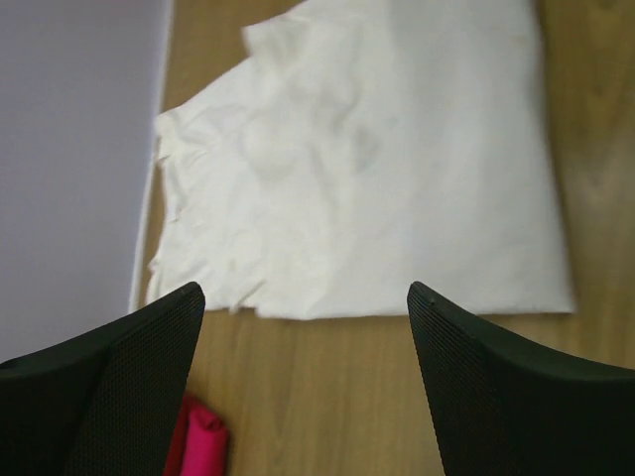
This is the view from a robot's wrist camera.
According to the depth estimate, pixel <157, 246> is 51.2 cm from the camera.
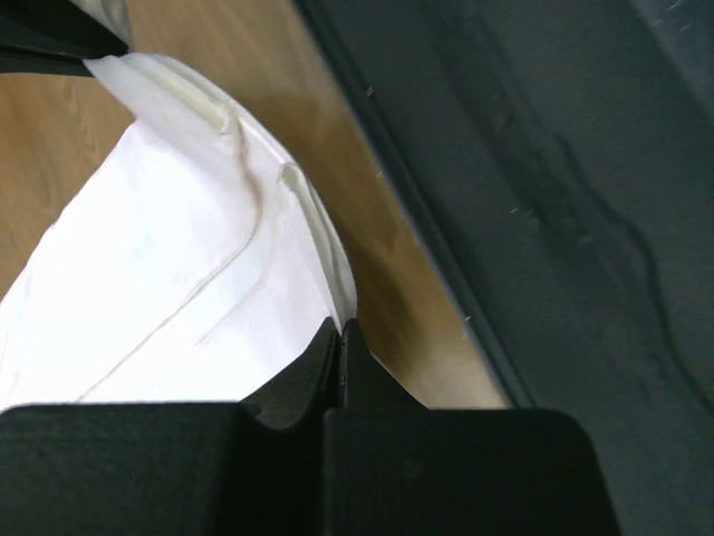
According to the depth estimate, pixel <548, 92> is 20.7 cm from the camera.
